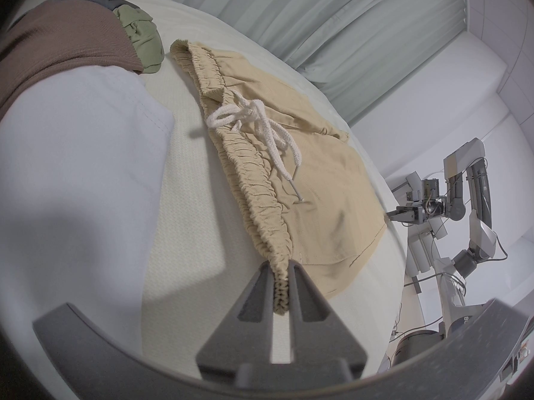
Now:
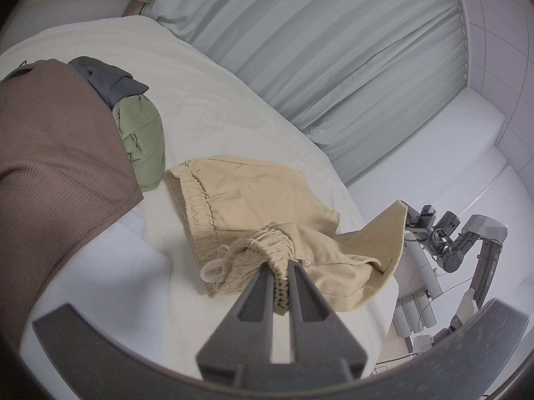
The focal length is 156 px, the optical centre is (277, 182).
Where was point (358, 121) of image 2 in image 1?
[354, 57]
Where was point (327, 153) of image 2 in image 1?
[324, 93]
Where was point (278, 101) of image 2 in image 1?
[267, 40]
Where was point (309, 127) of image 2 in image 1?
[303, 64]
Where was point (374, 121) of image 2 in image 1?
[371, 56]
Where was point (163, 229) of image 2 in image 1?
[164, 98]
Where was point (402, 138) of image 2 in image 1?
[402, 76]
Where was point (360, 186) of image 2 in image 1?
[361, 127]
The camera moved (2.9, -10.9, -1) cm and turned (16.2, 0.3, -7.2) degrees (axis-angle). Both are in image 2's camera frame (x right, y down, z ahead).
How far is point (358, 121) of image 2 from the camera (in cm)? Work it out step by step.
Match in image 1: (354, 57)
Lens distortion: too large to triangulate
Depth by eye: about 140.4 cm
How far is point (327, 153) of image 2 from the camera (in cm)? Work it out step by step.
Match in image 1: (324, 93)
Lens distortion: too large to triangulate
Depth by eye: about 171.3 cm
